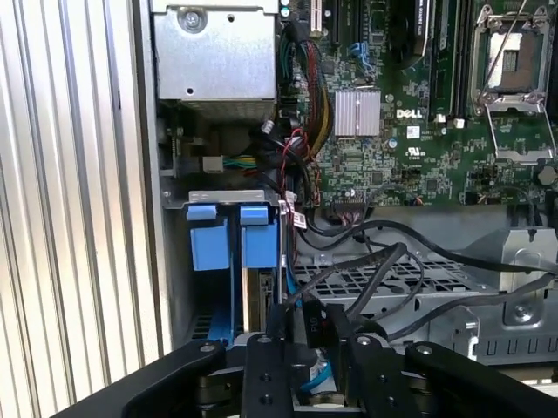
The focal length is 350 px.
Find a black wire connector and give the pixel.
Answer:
(311, 329)

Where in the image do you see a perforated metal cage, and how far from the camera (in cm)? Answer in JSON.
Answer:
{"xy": [397, 282], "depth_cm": 31.2}

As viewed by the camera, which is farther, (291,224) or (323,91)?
(291,224)

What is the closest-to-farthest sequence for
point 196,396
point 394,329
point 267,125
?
1. point 196,396
2. point 394,329
3. point 267,125

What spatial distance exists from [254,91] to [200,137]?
81 mm

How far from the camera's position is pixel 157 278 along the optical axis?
19.7cm

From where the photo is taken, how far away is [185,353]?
107mm

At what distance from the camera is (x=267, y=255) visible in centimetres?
20.9

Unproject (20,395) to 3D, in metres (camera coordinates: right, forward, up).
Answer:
(-0.277, 0.367, -0.196)

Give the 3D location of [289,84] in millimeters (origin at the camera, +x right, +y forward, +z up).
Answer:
(10, 321, 121)

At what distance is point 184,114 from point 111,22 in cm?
18.7

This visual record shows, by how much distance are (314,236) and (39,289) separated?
0.952 ft

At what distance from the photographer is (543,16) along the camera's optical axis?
1.090ft

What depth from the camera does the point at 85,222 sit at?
0.348m

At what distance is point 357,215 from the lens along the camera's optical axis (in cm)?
34.8

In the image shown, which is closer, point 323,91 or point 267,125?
point 323,91

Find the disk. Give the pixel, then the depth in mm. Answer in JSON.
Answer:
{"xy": [254, 300], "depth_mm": 219}

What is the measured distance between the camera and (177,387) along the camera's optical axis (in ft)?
0.322

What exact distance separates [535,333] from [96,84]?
46.3 centimetres

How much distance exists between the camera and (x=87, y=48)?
0.324 metres
